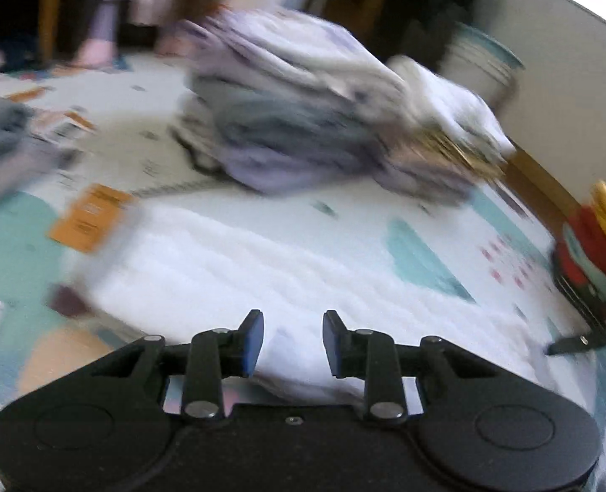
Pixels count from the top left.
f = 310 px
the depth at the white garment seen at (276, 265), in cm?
24.7 cm
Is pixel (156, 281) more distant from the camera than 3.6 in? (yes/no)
yes
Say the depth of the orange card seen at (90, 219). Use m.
0.237 m
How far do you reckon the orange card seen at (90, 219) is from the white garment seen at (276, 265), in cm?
18.1 cm
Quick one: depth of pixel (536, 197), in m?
0.929 m
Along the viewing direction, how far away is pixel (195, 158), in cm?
33.5 cm
